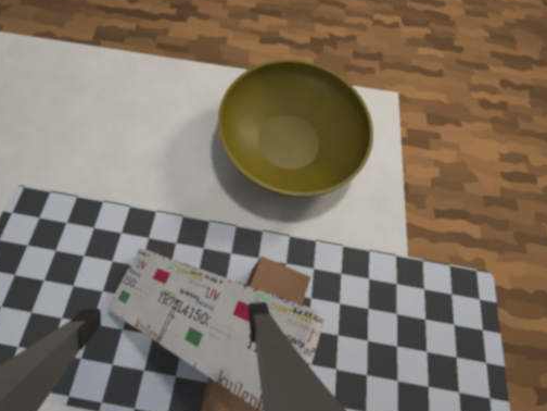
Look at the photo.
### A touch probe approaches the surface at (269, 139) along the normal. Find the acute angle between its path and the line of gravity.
0 degrees

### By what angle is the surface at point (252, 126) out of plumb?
64 degrees

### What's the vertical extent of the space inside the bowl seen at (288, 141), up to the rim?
5.0 cm

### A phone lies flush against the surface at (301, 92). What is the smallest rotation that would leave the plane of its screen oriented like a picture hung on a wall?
55 degrees

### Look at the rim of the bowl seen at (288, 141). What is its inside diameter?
18.4 cm

